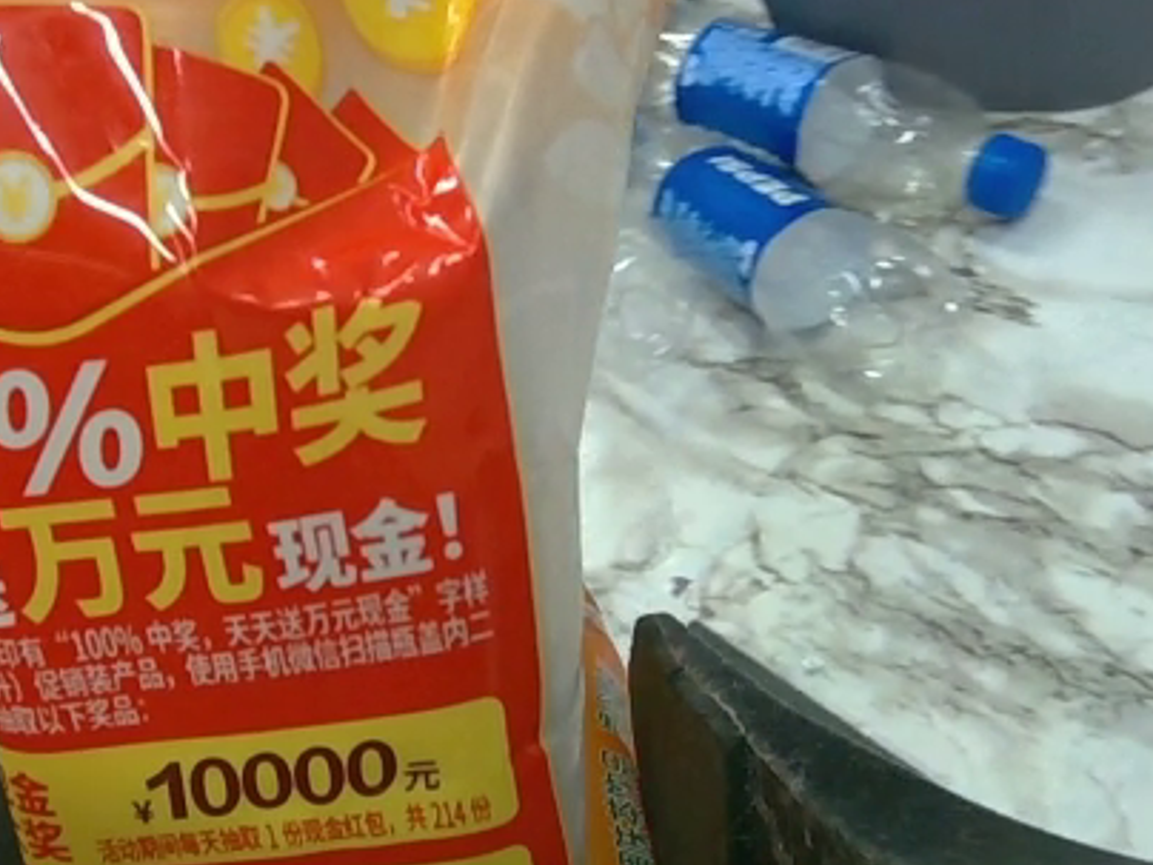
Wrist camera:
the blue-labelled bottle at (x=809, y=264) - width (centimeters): 5.2
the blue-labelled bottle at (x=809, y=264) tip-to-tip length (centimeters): 12.2
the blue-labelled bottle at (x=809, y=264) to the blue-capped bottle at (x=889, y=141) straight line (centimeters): 9.0
